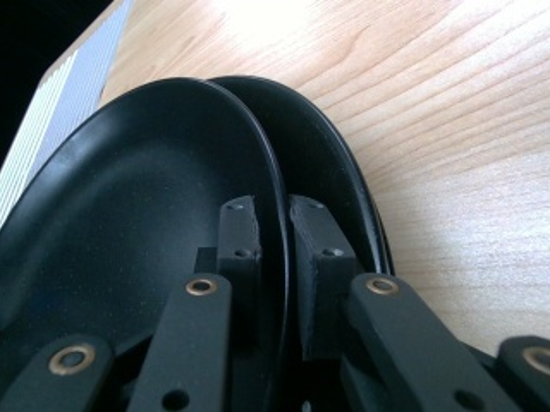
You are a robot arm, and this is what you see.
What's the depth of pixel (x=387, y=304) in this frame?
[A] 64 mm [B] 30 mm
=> A
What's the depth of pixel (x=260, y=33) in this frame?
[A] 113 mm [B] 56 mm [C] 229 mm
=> C
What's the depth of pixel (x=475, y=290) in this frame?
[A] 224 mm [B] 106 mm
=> B
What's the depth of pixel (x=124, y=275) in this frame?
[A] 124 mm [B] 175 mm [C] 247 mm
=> B
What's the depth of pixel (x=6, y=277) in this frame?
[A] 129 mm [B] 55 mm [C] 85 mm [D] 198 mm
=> D
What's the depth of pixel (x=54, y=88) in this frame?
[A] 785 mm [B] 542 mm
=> B
